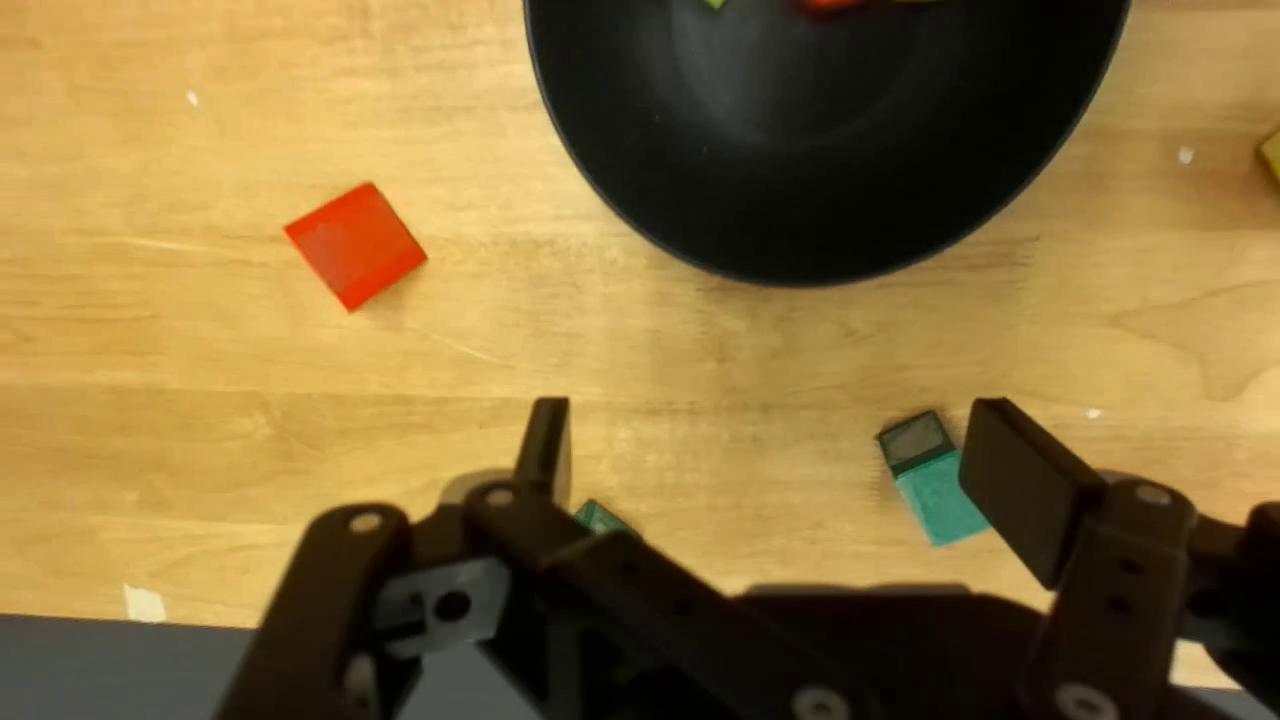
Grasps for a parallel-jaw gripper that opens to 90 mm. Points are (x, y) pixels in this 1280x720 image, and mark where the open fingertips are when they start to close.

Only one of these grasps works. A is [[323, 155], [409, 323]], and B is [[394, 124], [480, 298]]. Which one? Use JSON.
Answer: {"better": "A", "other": "misses"}

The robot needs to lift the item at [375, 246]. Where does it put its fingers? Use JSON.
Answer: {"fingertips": [[308, 160], [421, 319]]}

